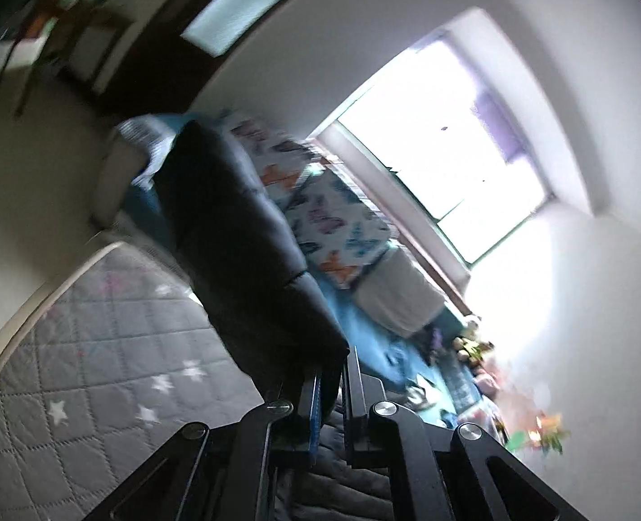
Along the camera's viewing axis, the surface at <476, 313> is 242.0 centimetres out.
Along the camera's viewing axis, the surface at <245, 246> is 12.4 centimetres out.
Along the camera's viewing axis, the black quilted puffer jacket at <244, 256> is 12.3 centimetres out.
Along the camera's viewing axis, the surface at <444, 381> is 182.8 centimetres out.
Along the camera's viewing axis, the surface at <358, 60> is 136.8 centimetres out.
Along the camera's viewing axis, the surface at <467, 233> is 261.1 centimetres out.
